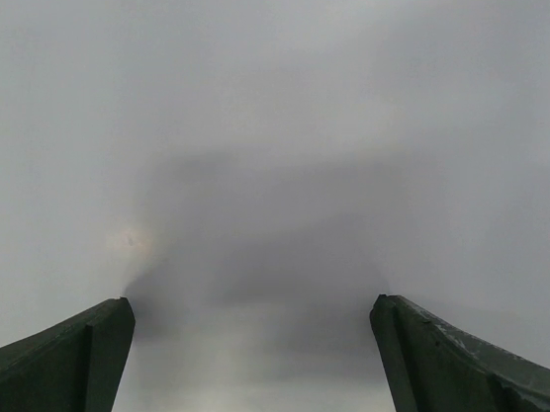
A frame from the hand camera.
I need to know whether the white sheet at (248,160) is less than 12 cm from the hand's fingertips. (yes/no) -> yes
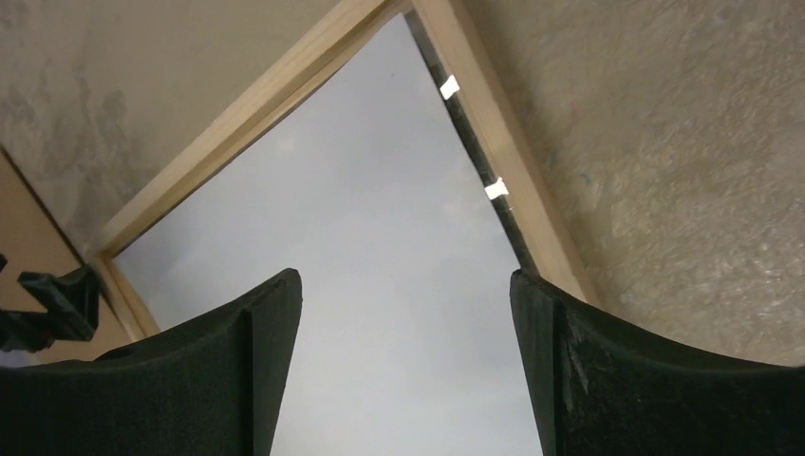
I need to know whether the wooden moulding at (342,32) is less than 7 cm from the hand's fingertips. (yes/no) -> no
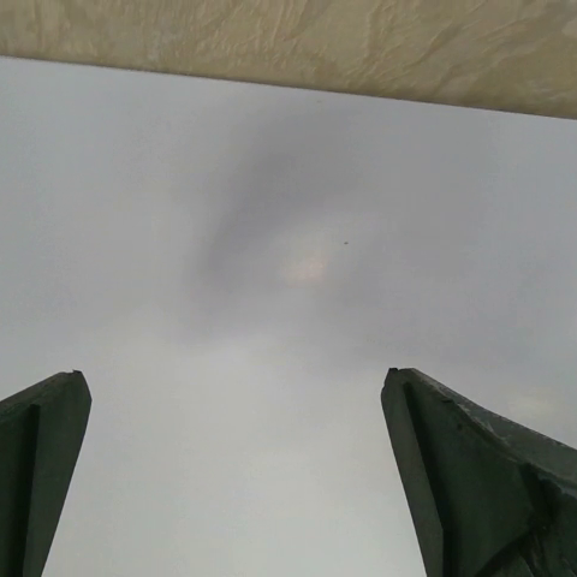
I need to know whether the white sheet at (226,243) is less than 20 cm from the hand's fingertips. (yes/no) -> yes
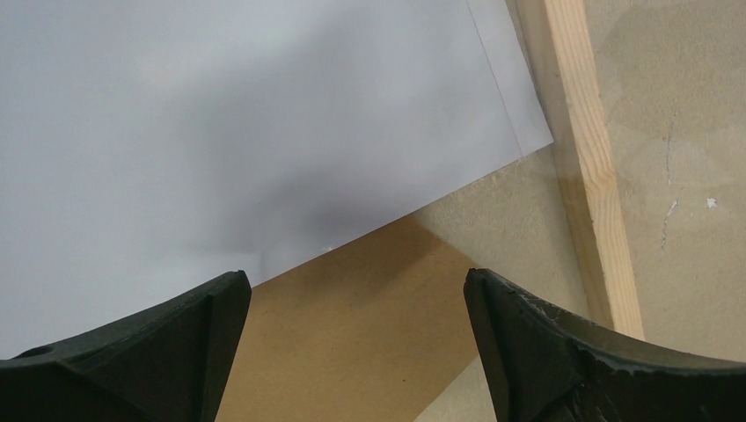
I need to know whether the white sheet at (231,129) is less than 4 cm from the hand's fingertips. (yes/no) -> no
